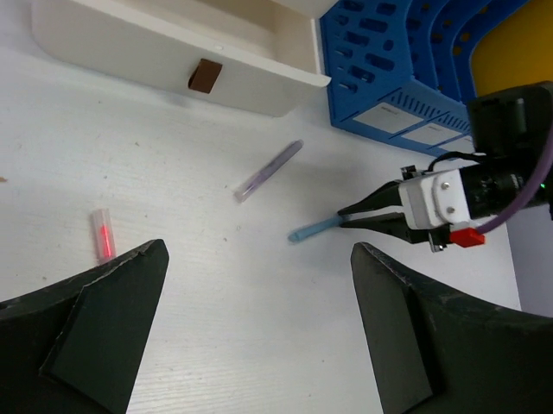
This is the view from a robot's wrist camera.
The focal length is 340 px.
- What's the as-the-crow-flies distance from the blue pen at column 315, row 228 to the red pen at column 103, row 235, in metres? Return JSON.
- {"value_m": 0.230}
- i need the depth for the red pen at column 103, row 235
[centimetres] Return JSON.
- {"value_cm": 27.4}
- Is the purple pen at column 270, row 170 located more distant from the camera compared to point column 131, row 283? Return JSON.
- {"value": true}
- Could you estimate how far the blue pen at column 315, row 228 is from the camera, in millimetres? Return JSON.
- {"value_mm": 404}
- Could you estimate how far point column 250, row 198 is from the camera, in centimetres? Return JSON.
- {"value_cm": 36.7}
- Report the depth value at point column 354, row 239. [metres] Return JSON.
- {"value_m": 0.444}
